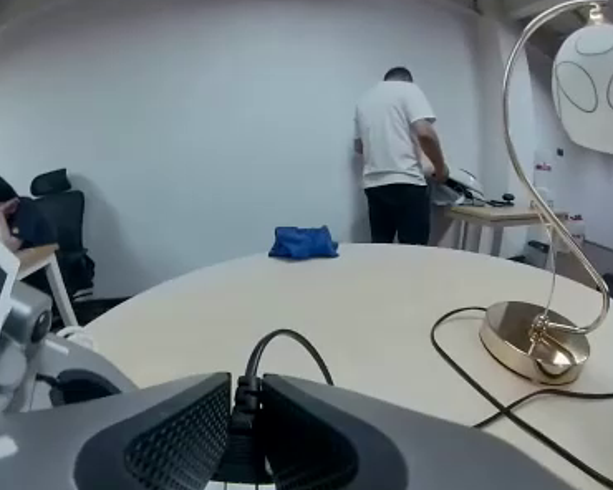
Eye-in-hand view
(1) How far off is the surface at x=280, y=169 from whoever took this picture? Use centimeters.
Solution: ~157.2 centimeters
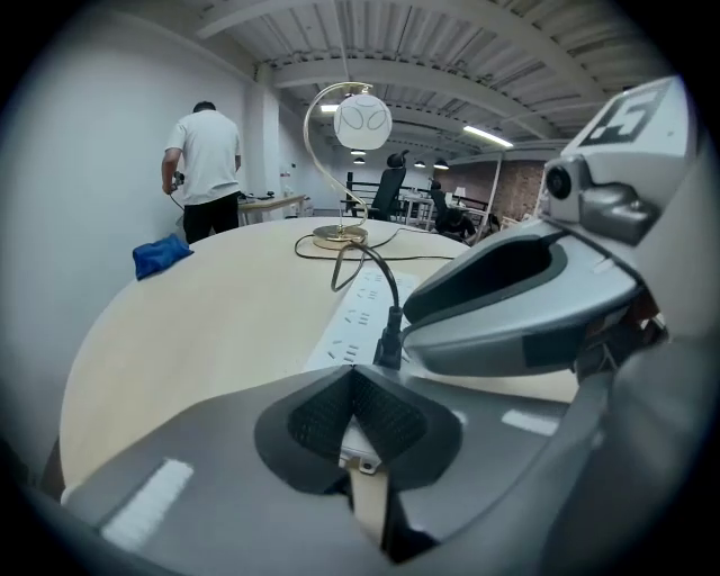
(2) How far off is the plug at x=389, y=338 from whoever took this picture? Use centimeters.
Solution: ~11.8 centimeters
